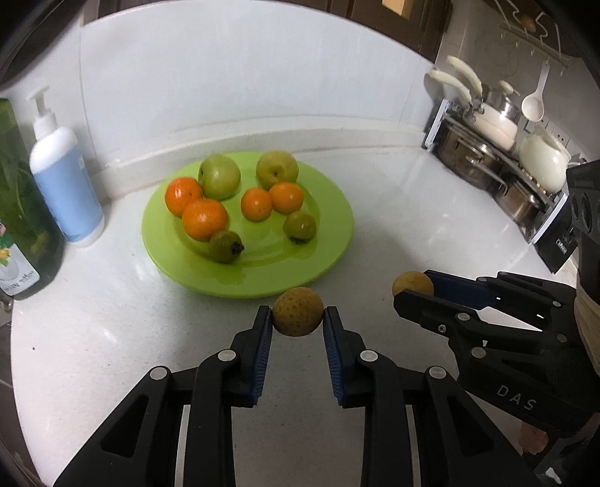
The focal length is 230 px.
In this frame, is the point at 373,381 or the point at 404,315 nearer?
the point at 373,381

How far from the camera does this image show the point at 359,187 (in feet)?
1.038

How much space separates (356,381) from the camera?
0.229ft

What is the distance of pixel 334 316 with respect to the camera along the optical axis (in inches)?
4.30

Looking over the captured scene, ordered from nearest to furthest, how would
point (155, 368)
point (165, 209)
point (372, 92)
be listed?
point (155, 368) → point (165, 209) → point (372, 92)

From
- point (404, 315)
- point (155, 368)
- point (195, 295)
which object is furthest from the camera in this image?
point (195, 295)

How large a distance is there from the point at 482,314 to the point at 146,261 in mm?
370

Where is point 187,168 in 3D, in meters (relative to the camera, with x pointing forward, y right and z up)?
(0.252, -0.138, 0.108)

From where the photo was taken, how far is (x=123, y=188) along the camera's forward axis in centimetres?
23.4

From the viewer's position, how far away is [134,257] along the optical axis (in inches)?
7.35

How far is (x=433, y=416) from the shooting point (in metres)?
0.048

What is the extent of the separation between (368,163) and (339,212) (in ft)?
0.653

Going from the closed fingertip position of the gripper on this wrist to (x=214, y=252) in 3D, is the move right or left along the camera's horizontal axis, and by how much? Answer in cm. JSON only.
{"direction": "left", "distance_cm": 6.6}

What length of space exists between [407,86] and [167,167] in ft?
1.633

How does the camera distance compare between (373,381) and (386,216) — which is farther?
(386,216)

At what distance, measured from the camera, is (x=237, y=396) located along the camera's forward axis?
0.064m

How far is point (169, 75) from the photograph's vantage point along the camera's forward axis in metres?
0.176

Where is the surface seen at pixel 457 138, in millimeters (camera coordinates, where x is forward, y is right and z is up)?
(413, 395, 285)

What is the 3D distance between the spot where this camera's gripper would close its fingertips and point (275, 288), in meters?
0.044

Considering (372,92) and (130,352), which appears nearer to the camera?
(130,352)

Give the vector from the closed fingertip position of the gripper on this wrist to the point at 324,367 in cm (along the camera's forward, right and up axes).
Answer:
(2.3, 2.1, -4.8)

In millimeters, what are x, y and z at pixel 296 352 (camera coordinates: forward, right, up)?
(159, 0, -72)

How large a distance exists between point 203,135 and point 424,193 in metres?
0.364

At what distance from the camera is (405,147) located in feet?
1.620

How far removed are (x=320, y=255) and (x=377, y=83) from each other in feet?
1.234

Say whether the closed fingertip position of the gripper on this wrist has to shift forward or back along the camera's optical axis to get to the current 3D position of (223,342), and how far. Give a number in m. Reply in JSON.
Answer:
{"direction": "forward", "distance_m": 0.025}

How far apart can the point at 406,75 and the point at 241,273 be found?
507mm
